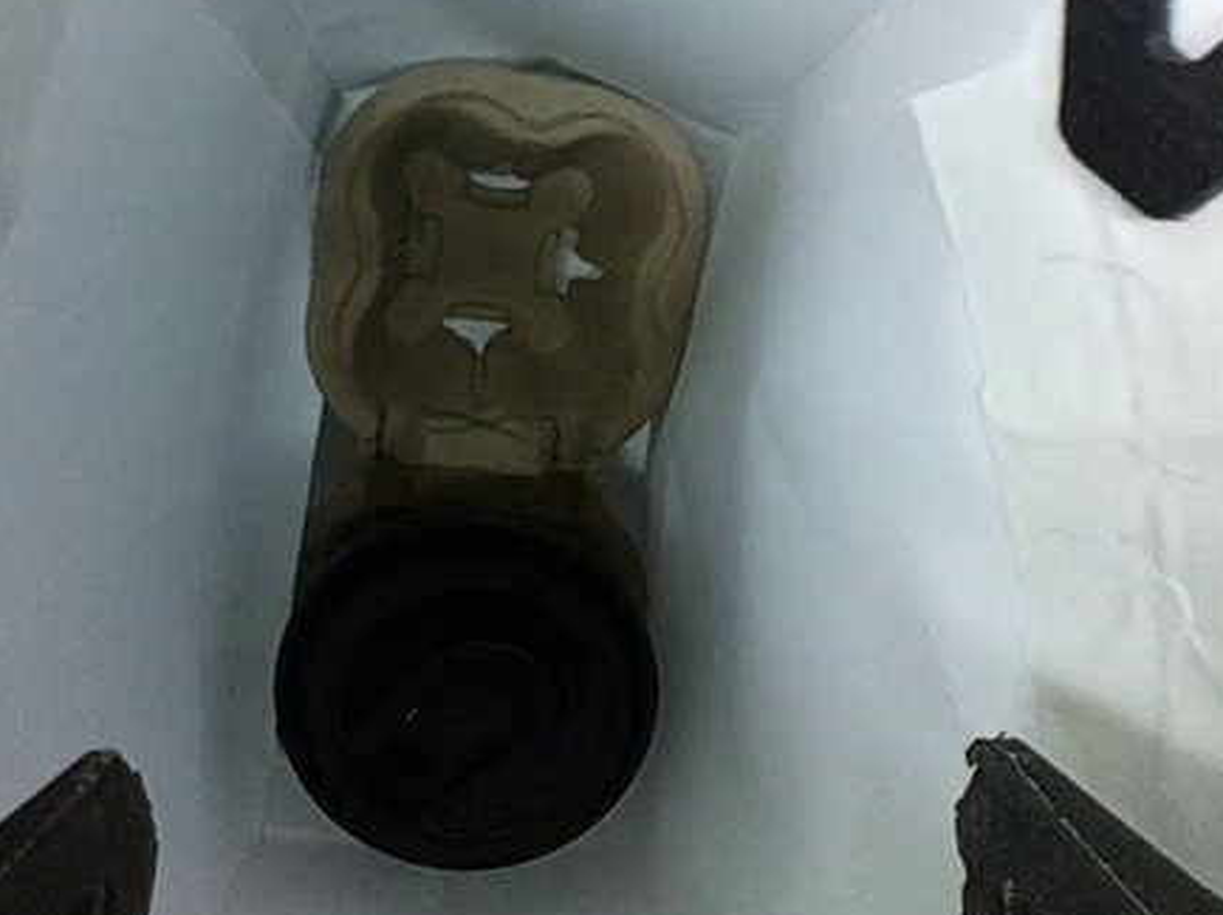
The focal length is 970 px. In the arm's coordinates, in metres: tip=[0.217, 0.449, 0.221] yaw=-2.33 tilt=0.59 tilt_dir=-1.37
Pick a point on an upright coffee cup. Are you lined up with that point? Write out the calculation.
Upright coffee cup: at (467, 710)
Spot straight below the gripper: (350, 569)
Gap right in the picture ≈ 0.026 m
Gap up in the picture ≈ -0.036 m
Picture right, in the arm's axes = (cos(yaw), sin(yaw)) = (cos(-2.33), sin(-2.33)) = (-0.688, -0.725)
Picture up, in the arm's axes = (-sin(yaw), cos(yaw)) = (0.725, -0.688)
Move = gap right × picture right + gap up × picture up = 0.026 × (-0.688, -0.725) + (-0.036) × (0.725, -0.688) = (-0.044, 0.006) m
Goal = tip + move = (0.217, 0.449) + (-0.044, 0.006) = (0.173, 0.455) m
Length of the move = √((-0.044)² + 0.006²) = 0.044 m
Lined up (within 0.02 m)? 0.044 ≥ 0.02, so no
